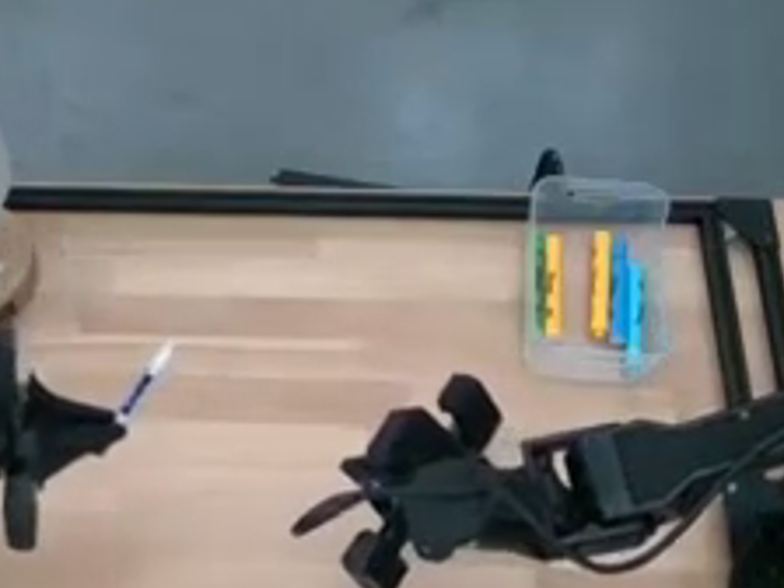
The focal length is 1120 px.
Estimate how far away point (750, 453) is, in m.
0.701
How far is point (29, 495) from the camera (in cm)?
79.6
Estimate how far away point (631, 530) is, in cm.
72.8
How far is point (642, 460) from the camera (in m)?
0.730
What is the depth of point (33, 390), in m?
0.864
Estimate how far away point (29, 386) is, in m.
0.870
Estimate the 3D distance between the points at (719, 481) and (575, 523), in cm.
10.2
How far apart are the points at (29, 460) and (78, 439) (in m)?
0.044
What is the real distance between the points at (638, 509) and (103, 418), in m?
0.408
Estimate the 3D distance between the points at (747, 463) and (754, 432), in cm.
2.1
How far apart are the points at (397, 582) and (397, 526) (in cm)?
4.2
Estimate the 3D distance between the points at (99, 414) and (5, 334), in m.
0.097
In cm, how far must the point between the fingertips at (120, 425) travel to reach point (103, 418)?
1.6
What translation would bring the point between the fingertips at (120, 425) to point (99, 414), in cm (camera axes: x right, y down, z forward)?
-1.5, -0.9, -1.0
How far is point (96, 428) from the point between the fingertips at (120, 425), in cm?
2.5
